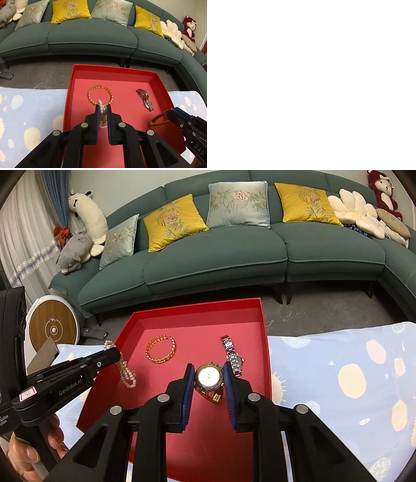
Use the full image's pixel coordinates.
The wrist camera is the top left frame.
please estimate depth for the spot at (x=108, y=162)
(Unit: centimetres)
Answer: roughly 12.2 cm
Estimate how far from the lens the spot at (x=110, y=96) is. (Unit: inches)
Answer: roughly 8.6 in
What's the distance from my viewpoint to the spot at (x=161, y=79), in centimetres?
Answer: roughly 96.0 cm
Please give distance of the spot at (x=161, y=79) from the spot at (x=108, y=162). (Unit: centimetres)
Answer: roughly 111.8 cm
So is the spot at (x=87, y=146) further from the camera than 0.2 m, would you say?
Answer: no
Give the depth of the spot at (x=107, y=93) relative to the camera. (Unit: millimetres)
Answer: roughly 225 mm
